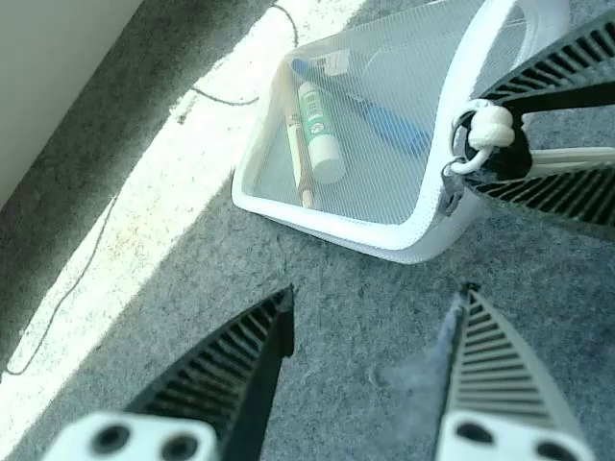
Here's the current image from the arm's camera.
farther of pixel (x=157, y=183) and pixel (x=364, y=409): Pixel (x=157, y=183)
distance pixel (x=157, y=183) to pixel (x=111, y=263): 3.2 inches
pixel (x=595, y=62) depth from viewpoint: 4.6 inches
